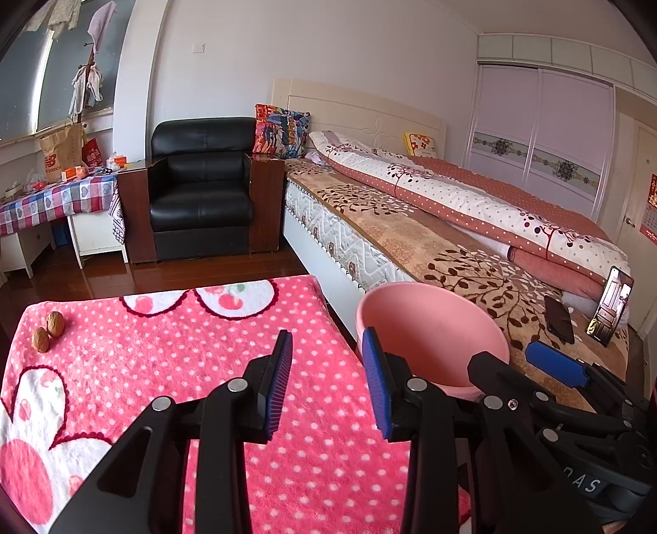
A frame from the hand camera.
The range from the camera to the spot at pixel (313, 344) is 30.5 cm.
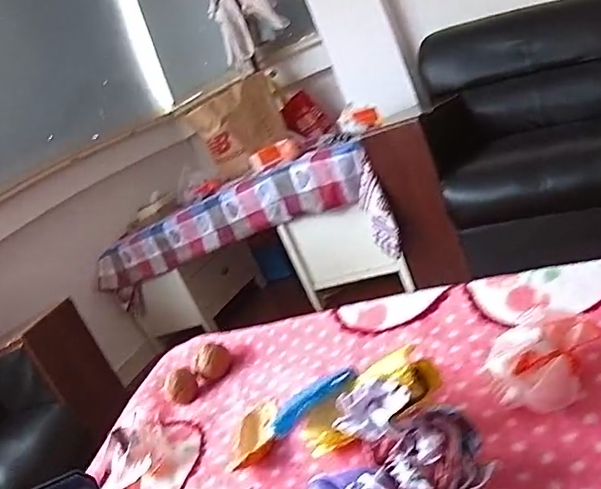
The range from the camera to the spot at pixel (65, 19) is 223.0 cm.
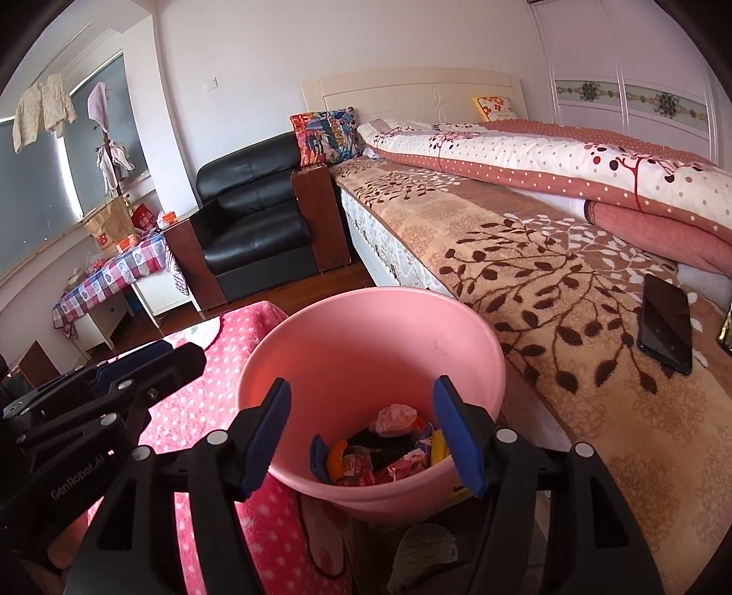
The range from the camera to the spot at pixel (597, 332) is 19.7 cm.
